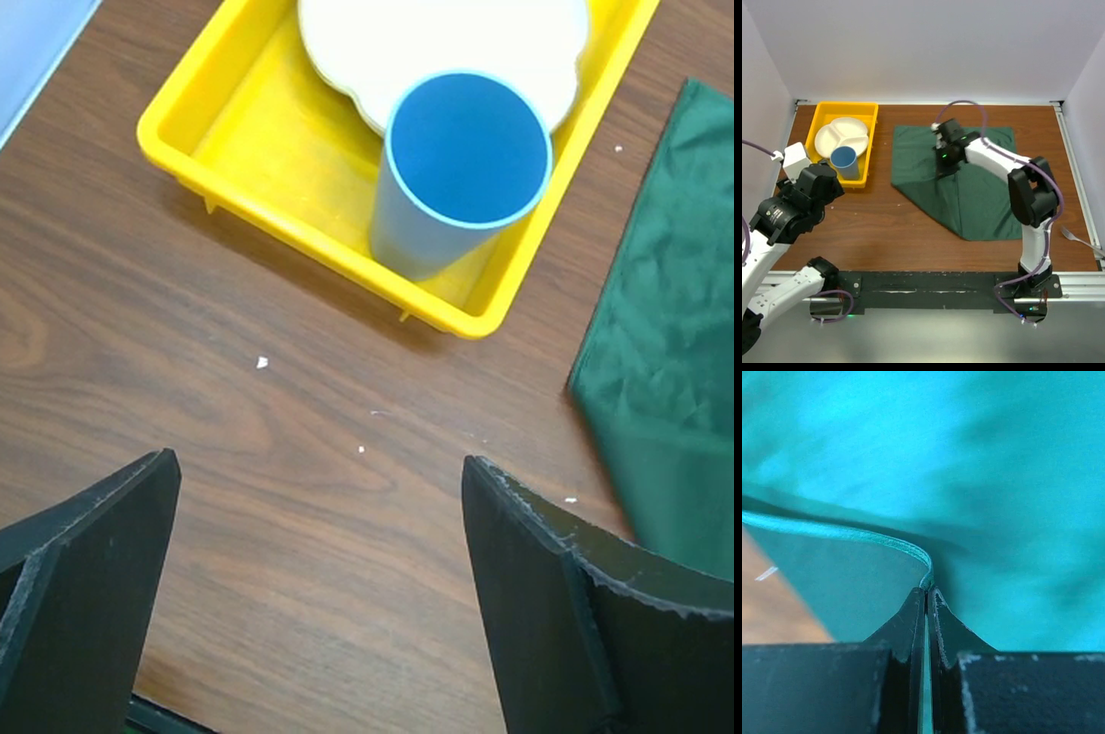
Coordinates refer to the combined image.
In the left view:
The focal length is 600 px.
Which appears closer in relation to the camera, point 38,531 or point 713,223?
point 38,531

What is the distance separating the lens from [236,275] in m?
0.405

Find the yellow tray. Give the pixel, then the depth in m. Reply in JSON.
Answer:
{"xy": [280, 168], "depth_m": 0.422}

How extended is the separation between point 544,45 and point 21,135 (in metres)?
0.371

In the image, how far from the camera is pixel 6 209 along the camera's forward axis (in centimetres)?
38.8

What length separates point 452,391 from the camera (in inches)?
16.34

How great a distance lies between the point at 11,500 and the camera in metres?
0.359

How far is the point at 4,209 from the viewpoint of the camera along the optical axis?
0.388m

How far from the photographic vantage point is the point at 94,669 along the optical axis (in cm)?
9.8

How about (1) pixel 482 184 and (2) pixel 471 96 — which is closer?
(2) pixel 471 96

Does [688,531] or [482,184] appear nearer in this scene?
[482,184]

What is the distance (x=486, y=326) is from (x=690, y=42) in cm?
34.4

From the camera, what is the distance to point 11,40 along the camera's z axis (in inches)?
15.62

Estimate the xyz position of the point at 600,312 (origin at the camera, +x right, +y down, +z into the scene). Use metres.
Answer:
(0.172, -0.040, 0.443)

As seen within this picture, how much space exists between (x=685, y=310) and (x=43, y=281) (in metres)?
0.459

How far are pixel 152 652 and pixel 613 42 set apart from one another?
0.511 meters

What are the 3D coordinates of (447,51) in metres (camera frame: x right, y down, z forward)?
(0.056, -0.222, 0.420)

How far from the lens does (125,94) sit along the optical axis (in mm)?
414
